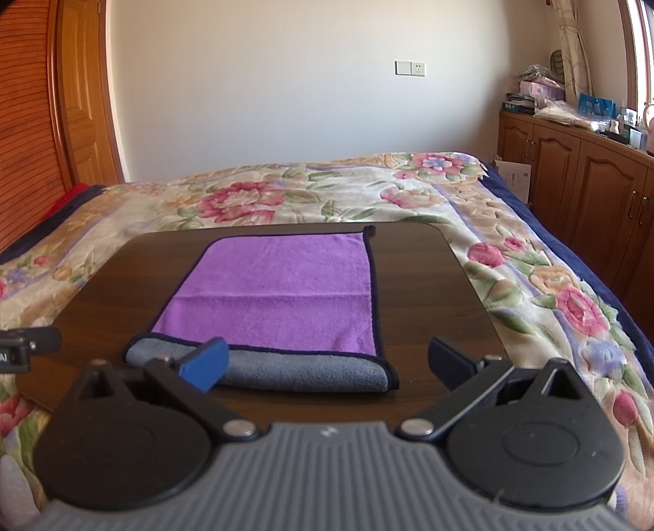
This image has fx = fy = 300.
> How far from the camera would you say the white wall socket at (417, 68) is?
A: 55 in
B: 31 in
A
